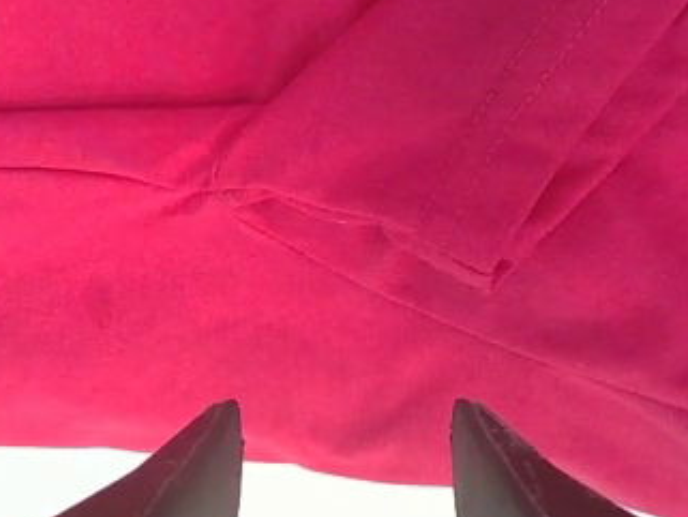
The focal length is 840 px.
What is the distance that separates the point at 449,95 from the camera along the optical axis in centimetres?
18.6

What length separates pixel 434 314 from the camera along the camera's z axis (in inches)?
8.60

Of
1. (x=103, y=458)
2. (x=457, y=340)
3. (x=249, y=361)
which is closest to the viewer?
(x=457, y=340)

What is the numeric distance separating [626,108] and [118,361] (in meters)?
0.163

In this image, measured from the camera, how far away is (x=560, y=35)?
17.2cm

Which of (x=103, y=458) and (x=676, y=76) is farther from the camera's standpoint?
(x=103, y=458)

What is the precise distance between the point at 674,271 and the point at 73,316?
6.69 inches

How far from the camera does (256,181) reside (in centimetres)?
21.0

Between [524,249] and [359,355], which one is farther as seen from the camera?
[359,355]

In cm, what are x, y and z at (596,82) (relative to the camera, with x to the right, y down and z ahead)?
(5.2, -3.6, 17.4)

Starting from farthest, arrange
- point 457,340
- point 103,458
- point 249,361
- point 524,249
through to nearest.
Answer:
point 103,458 > point 249,361 > point 457,340 > point 524,249

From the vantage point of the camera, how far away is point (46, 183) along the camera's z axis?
0.768 ft

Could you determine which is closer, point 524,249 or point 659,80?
point 659,80

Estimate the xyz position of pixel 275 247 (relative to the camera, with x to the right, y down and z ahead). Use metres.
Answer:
(-0.018, -0.003, 0.225)

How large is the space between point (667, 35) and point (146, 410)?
182 mm

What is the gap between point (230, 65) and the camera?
0.210 metres

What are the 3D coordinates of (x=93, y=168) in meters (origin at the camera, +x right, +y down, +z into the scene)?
(-0.067, -0.024, 0.227)

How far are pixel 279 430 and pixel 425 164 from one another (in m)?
0.101

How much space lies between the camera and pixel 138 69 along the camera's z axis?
21.6cm

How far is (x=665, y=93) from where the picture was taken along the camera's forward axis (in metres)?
0.175

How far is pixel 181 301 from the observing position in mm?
241

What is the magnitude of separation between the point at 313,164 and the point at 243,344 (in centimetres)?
6.5
